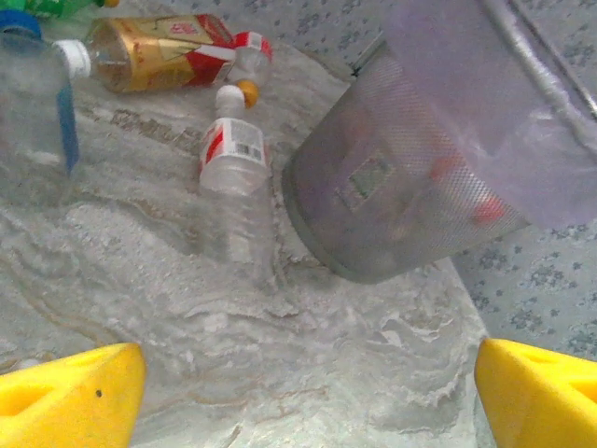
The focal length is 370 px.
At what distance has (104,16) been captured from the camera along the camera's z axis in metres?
0.401

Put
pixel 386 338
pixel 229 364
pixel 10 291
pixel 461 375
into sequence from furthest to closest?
pixel 461 375 → pixel 386 338 → pixel 229 364 → pixel 10 291

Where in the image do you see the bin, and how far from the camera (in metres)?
(420,177), 0.316 metres

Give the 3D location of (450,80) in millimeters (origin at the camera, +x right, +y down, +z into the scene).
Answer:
(107, -104, 264)

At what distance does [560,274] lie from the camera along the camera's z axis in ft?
1.941

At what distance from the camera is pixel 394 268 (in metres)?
0.417

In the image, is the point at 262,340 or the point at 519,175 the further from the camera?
the point at 262,340

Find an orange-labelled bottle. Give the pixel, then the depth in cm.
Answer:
(159,54), 34.5 cm

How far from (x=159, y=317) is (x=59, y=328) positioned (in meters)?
0.069

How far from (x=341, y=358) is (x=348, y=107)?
26.4cm

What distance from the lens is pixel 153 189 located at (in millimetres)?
344

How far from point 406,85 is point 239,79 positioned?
0.222 m

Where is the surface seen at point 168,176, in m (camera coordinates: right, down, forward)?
(-0.133, -0.047, 0.361)

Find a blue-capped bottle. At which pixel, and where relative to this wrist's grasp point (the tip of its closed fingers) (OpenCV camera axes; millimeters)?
(33, 103), offset (-202, -125, 176)

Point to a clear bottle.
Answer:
[233,177]

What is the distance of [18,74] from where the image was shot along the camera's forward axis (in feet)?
0.914

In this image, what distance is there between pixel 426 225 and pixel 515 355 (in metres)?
0.277

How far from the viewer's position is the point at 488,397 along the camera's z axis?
0.087 metres

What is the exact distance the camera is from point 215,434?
281 mm

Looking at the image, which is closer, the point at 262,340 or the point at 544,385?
the point at 544,385

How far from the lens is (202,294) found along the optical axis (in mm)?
327
